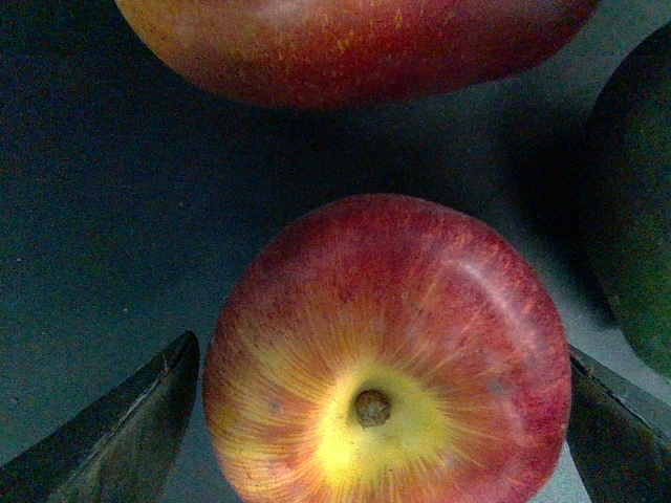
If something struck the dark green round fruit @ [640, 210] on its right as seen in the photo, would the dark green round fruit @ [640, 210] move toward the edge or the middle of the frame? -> The middle
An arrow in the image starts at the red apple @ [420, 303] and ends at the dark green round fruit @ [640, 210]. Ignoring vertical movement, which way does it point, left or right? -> Right
